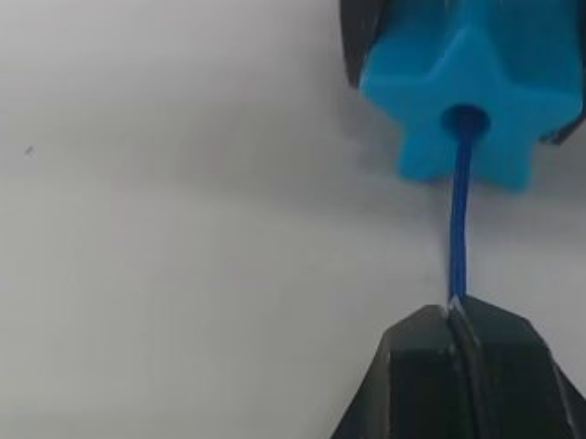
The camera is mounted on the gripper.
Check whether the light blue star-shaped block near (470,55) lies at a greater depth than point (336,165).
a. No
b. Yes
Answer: a. No
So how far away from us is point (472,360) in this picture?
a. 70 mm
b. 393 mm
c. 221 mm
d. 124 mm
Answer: a. 70 mm
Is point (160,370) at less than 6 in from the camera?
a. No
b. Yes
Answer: b. Yes
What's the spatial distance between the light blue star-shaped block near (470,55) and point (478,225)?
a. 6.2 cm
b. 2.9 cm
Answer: b. 2.9 cm
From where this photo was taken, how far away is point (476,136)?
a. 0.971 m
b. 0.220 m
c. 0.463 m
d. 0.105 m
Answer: d. 0.105 m
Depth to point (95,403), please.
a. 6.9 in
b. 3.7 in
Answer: b. 3.7 in
